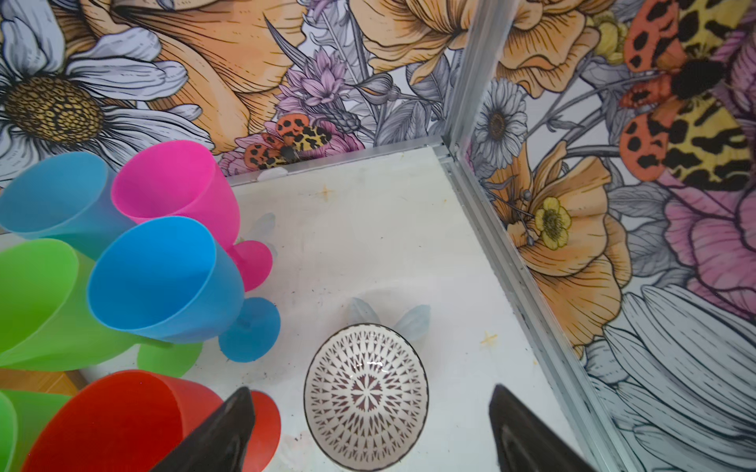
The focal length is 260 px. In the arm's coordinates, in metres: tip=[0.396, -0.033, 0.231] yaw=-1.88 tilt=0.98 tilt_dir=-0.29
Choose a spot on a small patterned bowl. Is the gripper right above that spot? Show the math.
Small patterned bowl: pixel (366, 398)
Where the gripper would land: (372, 406)
Offset right in the image ≈ -0.007 m
Offset up in the image ≈ 0.007 m
Image right, in the arm's axes = (cos(yaw), sin(yaw)) = (cos(-1.88), sin(-1.88)) = (-0.304, -0.953)
Image up, in the arm's axes = (-sin(yaw), cos(yaw)) = (0.953, -0.304)
Move = offset right · image right + offset up · image up = -0.007 · (-0.304, -0.953) + 0.007 · (0.953, -0.304) = (0.009, 0.005) m
Target = tip + move = (0.396, -0.033) + (0.009, 0.005) = (0.405, -0.028) m
Length of the move = √(0.009² + 0.005²) = 0.010 m
Lined up (within 0.02 m)? 0.010 < 0.02, so yes
